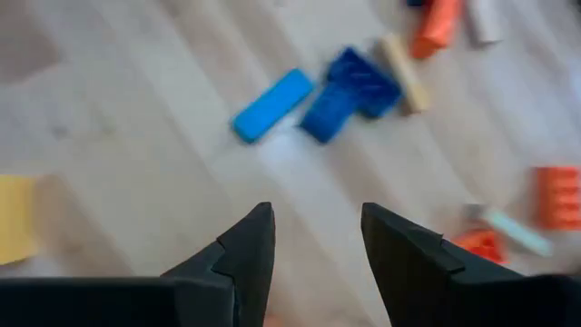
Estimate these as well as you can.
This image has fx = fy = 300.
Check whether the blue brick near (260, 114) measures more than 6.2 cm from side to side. No.
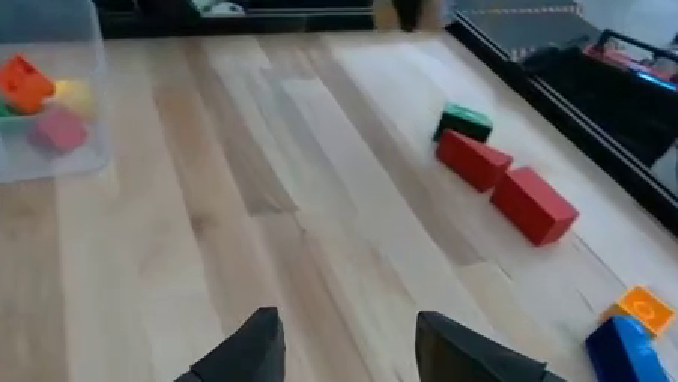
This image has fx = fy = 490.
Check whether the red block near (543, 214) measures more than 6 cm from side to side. No.
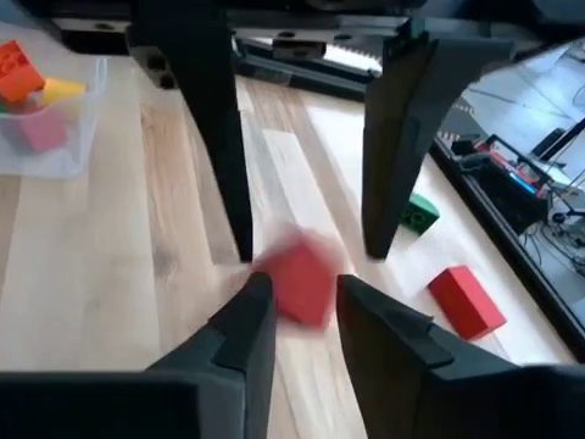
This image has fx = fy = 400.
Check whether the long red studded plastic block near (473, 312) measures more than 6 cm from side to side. No.
